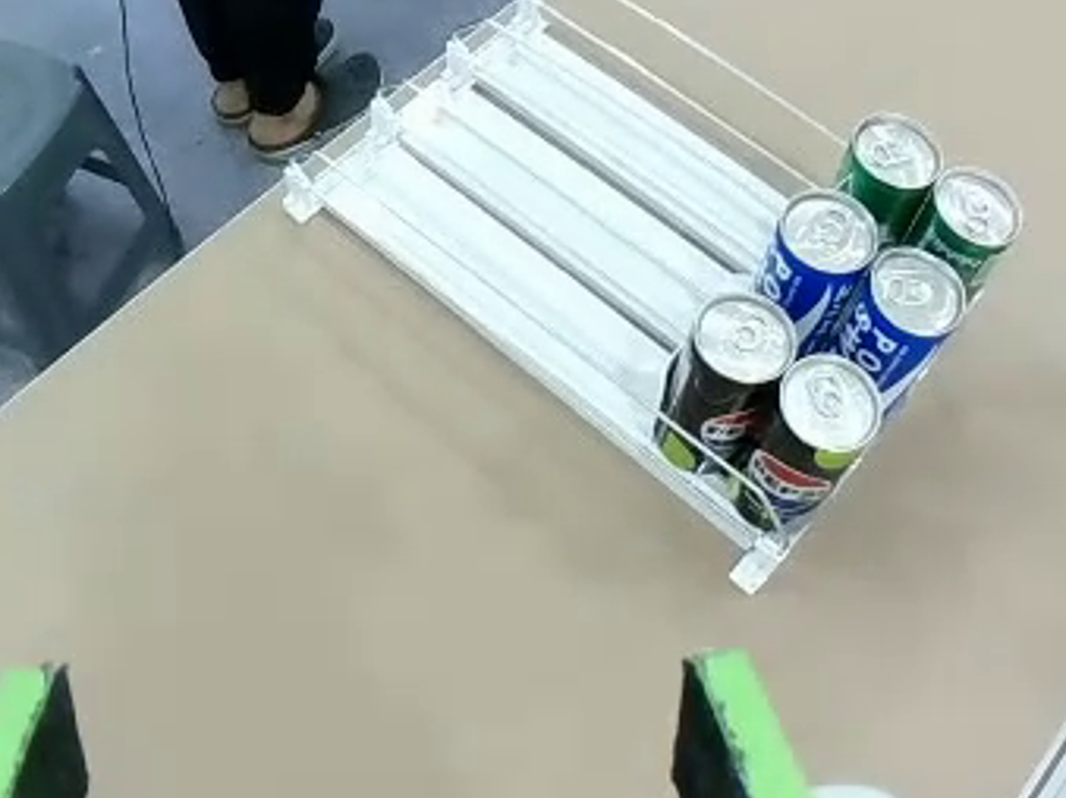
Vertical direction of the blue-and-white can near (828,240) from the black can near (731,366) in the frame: up
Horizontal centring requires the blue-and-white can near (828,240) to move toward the left.
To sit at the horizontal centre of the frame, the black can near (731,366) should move left.
